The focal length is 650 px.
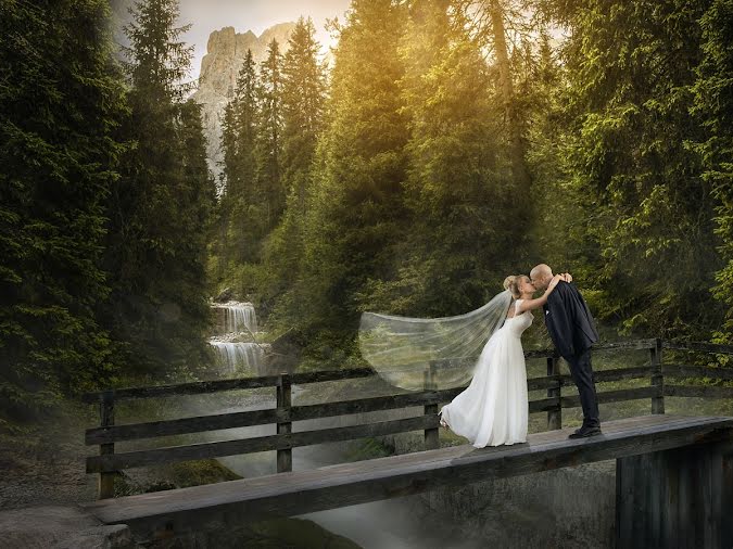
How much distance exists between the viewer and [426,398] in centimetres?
847

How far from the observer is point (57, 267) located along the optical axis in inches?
577

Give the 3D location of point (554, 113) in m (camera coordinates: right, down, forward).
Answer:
(5.17, -4.44, 17.71)

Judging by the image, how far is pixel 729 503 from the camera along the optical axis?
24.0ft

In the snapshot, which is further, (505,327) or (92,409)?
(92,409)

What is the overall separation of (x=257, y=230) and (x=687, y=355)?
43895 mm

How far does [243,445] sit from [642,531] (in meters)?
5.08

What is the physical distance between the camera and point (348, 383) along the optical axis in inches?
872

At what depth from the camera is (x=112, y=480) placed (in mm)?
6649

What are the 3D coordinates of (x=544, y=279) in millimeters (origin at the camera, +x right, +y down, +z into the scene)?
(1977, 54, 7148)

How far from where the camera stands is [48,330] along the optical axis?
550 inches

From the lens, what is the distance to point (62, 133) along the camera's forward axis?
609 inches

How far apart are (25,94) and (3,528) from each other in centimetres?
1237

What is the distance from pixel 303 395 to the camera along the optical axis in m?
24.3

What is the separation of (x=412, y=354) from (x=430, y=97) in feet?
47.2

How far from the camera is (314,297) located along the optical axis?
24876mm

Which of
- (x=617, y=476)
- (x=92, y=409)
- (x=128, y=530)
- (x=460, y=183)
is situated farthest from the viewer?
(x=460, y=183)

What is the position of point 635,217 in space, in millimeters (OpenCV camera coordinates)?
(5977, -1267, 14167)

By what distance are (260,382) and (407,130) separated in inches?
705

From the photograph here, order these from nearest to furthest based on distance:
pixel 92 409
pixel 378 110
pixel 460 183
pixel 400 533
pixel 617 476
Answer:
1. pixel 617 476
2. pixel 400 533
3. pixel 92 409
4. pixel 460 183
5. pixel 378 110

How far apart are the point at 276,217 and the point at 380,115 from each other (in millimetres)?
30243

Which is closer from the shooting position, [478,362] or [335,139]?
[478,362]
